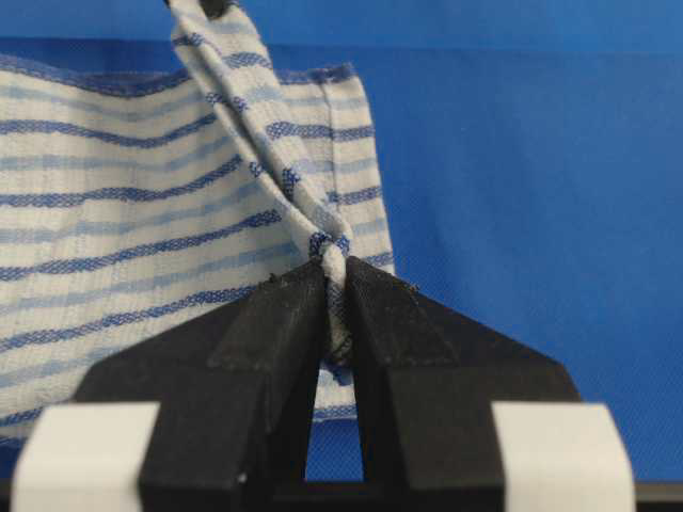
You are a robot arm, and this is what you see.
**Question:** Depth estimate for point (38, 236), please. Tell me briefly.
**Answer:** Depth: 23.3 cm.

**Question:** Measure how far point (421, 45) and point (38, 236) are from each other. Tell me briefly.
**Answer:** About 17.5 cm apart.

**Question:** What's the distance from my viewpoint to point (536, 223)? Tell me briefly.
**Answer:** 26.6 cm or so.

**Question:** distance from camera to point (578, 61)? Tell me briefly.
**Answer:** About 30.3 cm from the camera.

